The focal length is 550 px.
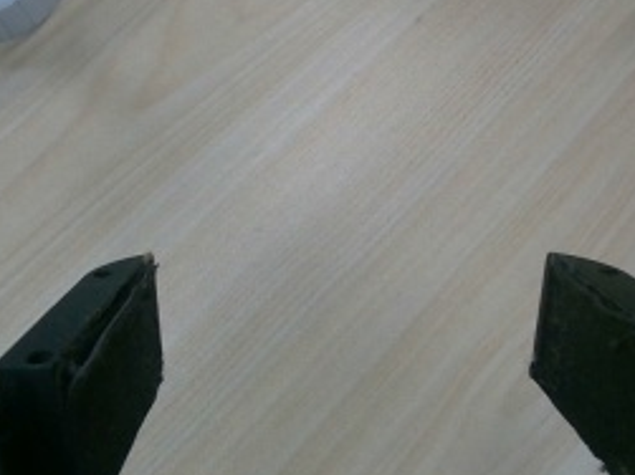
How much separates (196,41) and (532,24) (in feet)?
0.46

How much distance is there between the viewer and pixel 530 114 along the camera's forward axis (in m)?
0.22

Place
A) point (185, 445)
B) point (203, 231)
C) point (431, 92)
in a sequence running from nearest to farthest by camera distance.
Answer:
point (185, 445)
point (203, 231)
point (431, 92)

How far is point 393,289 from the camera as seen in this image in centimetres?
19.5

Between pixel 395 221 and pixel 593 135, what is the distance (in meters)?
0.09

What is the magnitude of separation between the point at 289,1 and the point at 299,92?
0.04 metres

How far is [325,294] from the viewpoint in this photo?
0.635 ft

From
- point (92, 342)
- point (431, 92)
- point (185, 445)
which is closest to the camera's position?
point (92, 342)

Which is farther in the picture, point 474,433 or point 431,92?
point 431,92

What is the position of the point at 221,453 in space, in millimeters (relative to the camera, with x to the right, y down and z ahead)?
(-31, 70, 176)

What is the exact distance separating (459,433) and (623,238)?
0.10 metres

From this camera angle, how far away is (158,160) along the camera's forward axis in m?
0.21

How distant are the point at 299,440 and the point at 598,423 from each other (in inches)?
4.48

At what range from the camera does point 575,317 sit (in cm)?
8.7

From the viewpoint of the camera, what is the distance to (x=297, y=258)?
19.7 cm

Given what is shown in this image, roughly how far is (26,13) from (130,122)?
0.06 metres

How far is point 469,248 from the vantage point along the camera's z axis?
0.20m

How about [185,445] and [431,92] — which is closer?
[185,445]

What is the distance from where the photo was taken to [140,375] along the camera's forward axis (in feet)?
0.29

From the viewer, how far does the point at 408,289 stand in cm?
19.5

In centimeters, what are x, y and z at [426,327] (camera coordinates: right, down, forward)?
(3.8, 3.1, 19.1)

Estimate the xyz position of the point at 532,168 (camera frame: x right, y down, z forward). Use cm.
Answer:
(8.2, -2.6, 21.1)

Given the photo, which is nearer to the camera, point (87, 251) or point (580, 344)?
point (580, 344)
